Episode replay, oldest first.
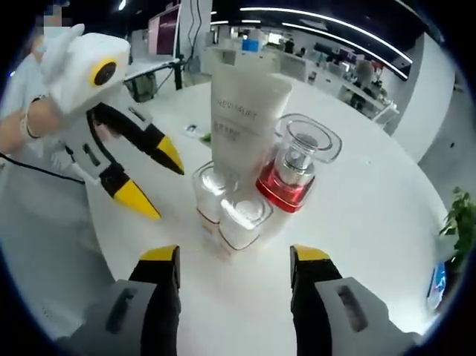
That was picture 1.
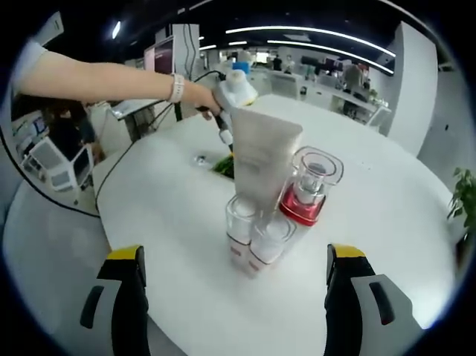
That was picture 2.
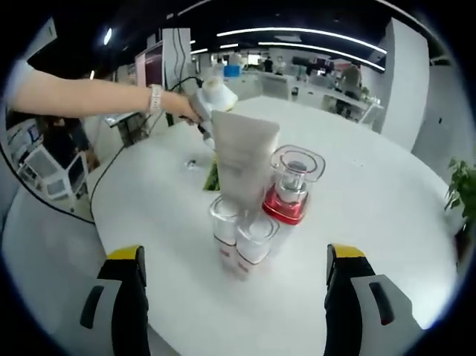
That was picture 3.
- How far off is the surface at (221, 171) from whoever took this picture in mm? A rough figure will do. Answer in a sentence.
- From the viewpoint of this photo, the surface at (221, 171) is 148 mm away.
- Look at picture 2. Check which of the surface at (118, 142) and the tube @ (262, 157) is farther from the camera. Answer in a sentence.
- Of the surface at (118, 142) and the tube @ (262, 157), the camera is farther from the surface at (118, 142).
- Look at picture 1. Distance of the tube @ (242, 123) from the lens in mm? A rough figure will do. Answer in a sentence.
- The camera sees the tube @ (242, 123) at a depth of 98 mm.
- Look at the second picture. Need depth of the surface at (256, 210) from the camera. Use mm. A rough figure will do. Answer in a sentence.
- From where the picture was taken, the surface at (256, 210) is about 129 mm away.
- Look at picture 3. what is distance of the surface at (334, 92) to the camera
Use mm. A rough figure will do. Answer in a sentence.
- In camera coordinates, the surface at (334, 92) has a depth of 2210 mm.
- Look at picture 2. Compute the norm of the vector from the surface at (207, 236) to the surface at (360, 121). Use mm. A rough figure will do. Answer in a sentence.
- The surface at (207, 236) and the surface at (360, 121) sit about 3542 mm from each other.
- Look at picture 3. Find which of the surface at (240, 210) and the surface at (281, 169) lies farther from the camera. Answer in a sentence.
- Comparing how far the surface at (240, 210) and the surface at (281, 169) are from the camera, the farther is the surface at (240, 210).
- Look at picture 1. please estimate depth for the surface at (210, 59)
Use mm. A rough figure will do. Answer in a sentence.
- The camera sees the surface at (210, 59) at a depth of 2735 mm.
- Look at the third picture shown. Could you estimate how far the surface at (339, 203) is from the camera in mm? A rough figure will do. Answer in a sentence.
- The z-distance from the camera to the surface at (339, 203) is 281 mm.
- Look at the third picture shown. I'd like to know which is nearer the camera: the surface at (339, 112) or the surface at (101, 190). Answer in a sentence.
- Out of the surface at (339, 112) and the surface at (101, 190), closest to the camera is the surface at (101, 190).
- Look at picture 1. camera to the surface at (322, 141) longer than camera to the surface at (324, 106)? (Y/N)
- N.
